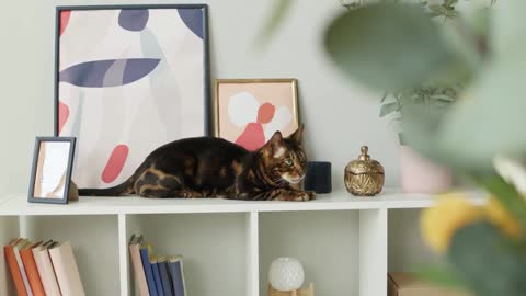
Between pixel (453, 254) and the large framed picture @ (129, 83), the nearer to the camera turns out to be pixel (453, 254).
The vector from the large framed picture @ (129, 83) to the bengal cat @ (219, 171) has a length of 0.4m.
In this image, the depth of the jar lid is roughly 2.5m.
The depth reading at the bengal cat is 2.5m.
